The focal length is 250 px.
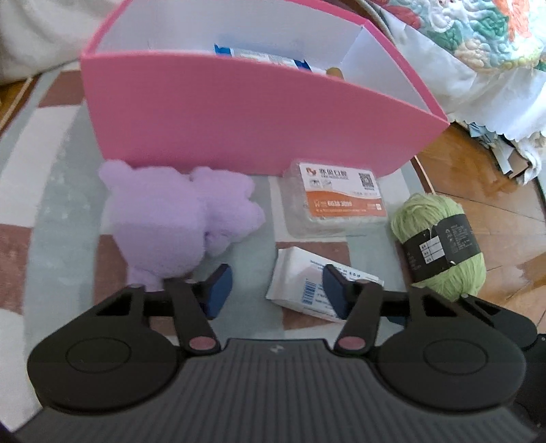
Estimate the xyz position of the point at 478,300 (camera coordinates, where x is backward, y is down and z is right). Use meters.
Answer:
(-0.144, 0.070, 0.160)

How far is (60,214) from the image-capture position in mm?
140

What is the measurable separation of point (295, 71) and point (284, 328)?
0.534ft

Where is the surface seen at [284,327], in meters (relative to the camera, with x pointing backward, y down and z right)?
(-0.166, 0.081, 0.006)

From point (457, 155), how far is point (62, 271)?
0.63 metres

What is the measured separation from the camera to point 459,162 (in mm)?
413

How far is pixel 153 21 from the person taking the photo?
0.21 meters

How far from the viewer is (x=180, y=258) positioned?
0.456 ft

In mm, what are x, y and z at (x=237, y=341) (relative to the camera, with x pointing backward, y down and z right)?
(-62, 35, -10)

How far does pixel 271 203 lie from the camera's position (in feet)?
0.68

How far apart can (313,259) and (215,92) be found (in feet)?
0.41

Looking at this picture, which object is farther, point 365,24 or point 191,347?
point 365,24

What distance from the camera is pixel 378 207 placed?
0.21 metres

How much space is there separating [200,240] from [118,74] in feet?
0.35

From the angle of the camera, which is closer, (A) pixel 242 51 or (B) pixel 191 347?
(B) pixel 191 347

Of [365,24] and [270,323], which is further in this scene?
[365,24]

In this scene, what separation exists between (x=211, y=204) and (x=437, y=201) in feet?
0.63

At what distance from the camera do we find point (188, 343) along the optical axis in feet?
0.20

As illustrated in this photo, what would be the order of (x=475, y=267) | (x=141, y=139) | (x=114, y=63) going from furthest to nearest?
(x=475, y=267) > (x=141, y=139) > (x=114, y=63)

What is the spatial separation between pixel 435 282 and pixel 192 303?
0.20 meters

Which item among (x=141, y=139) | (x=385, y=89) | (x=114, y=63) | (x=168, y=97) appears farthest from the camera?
(x=385, y=89)

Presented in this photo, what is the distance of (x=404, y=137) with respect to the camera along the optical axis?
7.56 inches

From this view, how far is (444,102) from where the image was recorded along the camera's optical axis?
33.9cm
